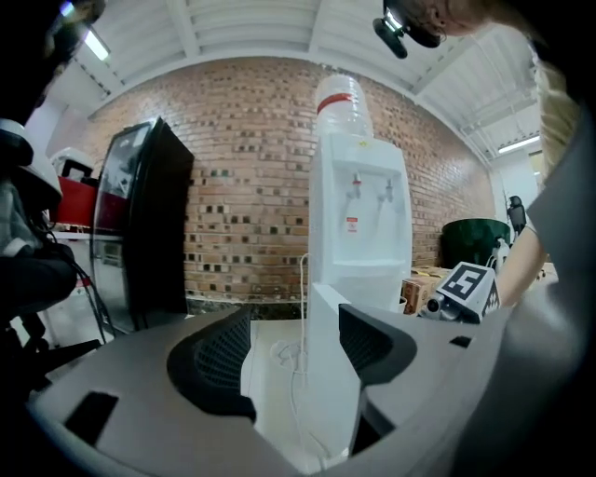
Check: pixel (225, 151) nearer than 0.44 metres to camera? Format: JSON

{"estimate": false}

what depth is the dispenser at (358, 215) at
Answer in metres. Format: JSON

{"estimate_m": 0.392}

